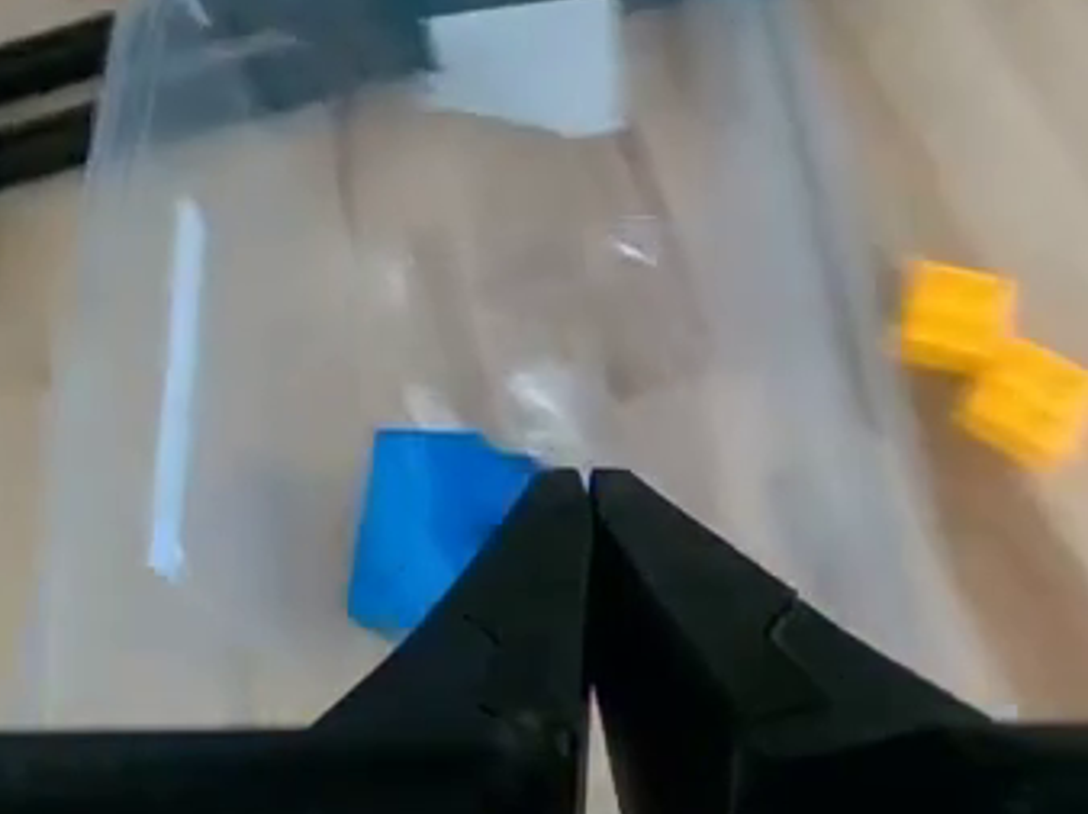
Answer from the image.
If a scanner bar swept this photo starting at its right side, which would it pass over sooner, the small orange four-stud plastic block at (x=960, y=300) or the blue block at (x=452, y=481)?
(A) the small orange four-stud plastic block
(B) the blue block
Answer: (A) the small orange four-stud plastic block
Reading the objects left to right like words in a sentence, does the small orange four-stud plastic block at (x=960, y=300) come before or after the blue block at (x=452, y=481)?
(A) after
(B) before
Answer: (A) after
